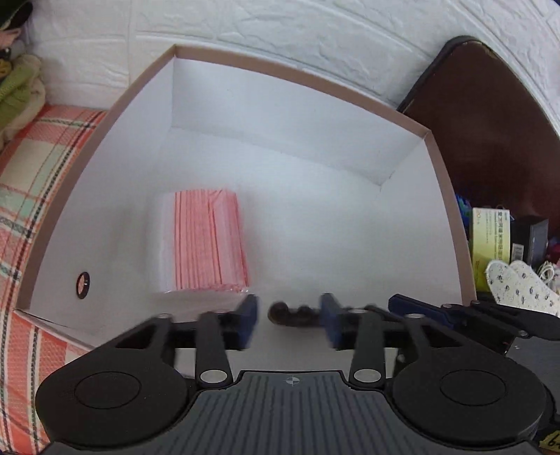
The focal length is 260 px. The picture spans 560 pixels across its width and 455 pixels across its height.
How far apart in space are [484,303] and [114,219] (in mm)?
315

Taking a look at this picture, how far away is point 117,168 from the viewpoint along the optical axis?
17.7 cm

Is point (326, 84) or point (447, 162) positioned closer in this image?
point (326, 84)

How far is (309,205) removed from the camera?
0.304 metres

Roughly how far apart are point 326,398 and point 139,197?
0.258 meters

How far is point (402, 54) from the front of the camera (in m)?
0.203

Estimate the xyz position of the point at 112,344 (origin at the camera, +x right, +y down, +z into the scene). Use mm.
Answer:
(-59, 36, 67)

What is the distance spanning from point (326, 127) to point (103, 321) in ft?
1.009

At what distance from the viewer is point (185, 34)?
19.7cm

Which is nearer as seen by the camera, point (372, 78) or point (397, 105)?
point (372, 78)

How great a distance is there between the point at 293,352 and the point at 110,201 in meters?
0.211

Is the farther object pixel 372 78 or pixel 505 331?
pixel 372 78

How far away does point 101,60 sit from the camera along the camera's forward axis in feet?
0.670

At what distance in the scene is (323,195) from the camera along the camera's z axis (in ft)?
1.044

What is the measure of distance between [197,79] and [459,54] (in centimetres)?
27.6

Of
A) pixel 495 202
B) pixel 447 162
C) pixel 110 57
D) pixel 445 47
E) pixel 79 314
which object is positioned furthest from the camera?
pixel 495 202

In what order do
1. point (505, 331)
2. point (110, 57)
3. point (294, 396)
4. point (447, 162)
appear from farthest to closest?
1. point (447, 162)
2. point (110, 57)
3. point (505, 331)
4. point (294, 396)

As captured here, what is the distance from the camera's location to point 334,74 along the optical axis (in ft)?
0.790

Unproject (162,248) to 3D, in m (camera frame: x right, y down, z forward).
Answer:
(-0.107, 0.010, 0.201)

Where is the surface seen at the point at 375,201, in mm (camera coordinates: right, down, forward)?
(116, -48, 344)

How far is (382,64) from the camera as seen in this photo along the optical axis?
21.9 cm

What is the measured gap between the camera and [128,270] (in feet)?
0.668

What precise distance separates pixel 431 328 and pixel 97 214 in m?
0.221
